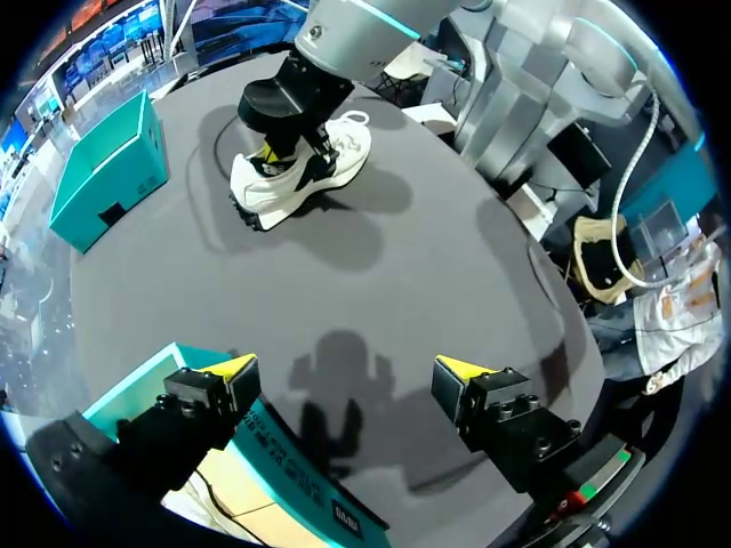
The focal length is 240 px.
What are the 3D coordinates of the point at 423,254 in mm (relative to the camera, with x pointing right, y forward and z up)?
(107, 386, 32)

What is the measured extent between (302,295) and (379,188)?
0.782ft

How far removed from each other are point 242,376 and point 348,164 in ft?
1.26

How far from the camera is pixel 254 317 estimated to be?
1.025 ft

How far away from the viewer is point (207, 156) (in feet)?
1.34

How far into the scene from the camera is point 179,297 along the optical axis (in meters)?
0.30

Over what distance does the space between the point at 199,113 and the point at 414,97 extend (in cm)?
215.4

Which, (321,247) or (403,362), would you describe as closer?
(403,362)

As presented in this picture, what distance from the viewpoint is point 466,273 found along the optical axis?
1.262ft

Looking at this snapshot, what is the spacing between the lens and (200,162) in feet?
1.32

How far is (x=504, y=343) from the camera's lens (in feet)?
1.14

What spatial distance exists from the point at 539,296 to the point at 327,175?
0.47 m

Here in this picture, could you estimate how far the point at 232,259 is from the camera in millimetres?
338

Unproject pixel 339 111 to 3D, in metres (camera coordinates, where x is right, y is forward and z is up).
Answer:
(-0.046, 0.512, 0.411)

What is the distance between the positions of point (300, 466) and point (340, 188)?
1.409 ft

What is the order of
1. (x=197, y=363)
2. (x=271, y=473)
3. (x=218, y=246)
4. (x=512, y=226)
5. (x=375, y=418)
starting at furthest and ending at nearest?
(x=512, y=226), (x=218, y=246), (x=375, y=418), (x=197, y=363), (x=271, y=473)

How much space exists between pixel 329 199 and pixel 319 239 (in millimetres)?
82

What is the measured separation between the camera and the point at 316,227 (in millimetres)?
378

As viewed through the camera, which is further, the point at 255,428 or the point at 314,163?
the point at 314,163

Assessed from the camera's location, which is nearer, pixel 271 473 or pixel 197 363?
pixel 271 473

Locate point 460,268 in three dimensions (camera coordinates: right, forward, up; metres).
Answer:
(0.175, 0.386, 0.008)

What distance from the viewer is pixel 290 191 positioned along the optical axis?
33.4 centimetres

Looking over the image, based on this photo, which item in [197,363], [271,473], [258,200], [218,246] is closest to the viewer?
[271,473]
